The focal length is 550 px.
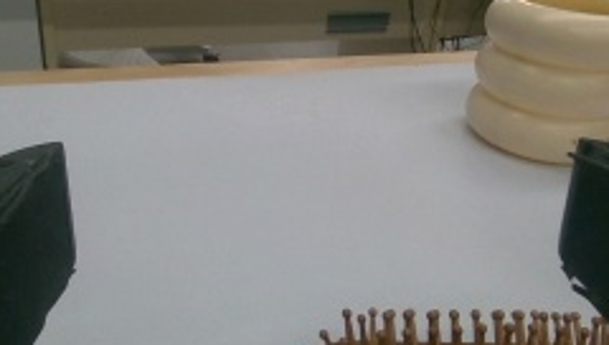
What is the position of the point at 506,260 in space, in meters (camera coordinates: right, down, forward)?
(0.096, 0.041, 0.276)

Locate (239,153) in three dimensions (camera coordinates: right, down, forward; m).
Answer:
(-0.041, -0.012, 0.343)

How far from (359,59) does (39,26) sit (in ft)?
3.387

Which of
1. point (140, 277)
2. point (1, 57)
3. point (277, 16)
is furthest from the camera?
point (277, 16)

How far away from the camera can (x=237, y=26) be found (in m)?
1.538

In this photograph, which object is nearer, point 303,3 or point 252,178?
point 252,178

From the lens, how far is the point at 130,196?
0.286 metres

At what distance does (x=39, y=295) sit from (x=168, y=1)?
146.2 cm

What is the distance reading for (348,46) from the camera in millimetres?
1713

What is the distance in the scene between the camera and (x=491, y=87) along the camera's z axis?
0.377m

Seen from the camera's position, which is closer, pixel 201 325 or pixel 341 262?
pixel 201 325

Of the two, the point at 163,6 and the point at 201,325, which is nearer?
the point at 201,325

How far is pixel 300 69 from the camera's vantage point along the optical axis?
54.5cm

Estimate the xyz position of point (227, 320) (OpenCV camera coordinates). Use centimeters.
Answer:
(-3.1, 5.8, 21.7)

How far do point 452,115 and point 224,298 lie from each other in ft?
0.893

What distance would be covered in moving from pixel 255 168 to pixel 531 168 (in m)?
0.181

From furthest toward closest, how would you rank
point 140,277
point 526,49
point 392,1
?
point 392,1, point 526,49, point 140,277

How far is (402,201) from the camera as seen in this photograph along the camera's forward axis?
0.314m

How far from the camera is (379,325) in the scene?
22.4cm

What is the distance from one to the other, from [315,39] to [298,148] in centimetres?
135.6

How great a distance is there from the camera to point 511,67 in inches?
14.17

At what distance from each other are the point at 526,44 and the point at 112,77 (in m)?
0.349

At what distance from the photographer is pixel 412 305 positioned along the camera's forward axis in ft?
0.785
